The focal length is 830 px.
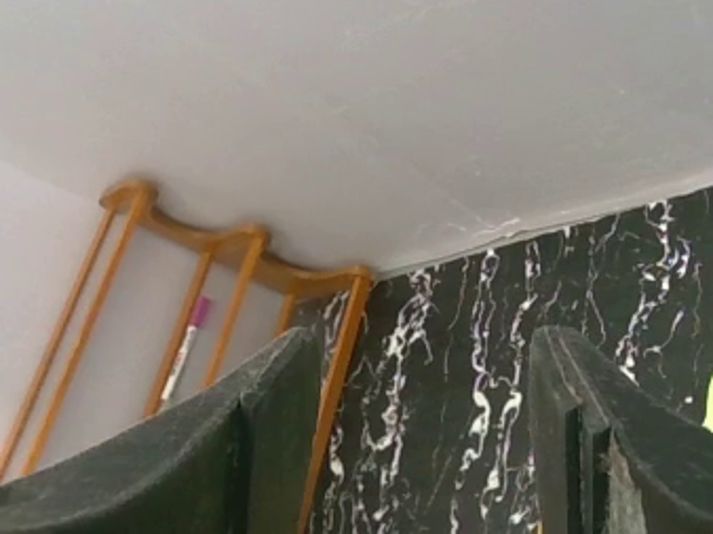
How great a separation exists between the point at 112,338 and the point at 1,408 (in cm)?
14.2

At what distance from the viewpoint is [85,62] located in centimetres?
81.4

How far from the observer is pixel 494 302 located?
86.3 centimetres

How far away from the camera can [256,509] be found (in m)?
0.108

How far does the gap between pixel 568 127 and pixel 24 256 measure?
0.646m

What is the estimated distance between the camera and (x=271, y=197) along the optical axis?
3.171 ft

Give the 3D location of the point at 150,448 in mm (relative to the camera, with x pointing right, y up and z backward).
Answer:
(-21, -19, -92)

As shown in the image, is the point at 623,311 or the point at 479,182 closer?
the point at 623,311

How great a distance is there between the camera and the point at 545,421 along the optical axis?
0.139 metres

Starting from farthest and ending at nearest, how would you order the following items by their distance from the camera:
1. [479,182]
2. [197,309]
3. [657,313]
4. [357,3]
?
1. [197,309]
2. [479,182]
3. [657,313]
4. [357,3]

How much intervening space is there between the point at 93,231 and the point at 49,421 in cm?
23.8

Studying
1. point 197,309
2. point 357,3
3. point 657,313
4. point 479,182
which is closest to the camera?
point 357,3

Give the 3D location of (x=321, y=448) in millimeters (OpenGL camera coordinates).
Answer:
(-38, -212, -990)

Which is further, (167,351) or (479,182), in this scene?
(167,351)

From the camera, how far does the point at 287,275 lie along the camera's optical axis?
1125mm

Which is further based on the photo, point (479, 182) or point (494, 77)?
point (479, 182)

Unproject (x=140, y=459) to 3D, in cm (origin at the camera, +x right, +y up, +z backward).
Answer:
(-2.2, -2.0, -8.9)

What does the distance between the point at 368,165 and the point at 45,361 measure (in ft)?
1.434

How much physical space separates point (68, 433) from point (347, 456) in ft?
1.051

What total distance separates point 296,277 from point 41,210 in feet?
1.036

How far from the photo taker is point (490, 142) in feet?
2.521

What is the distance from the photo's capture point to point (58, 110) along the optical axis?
0.905 meters

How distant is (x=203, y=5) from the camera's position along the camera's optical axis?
69.8cm
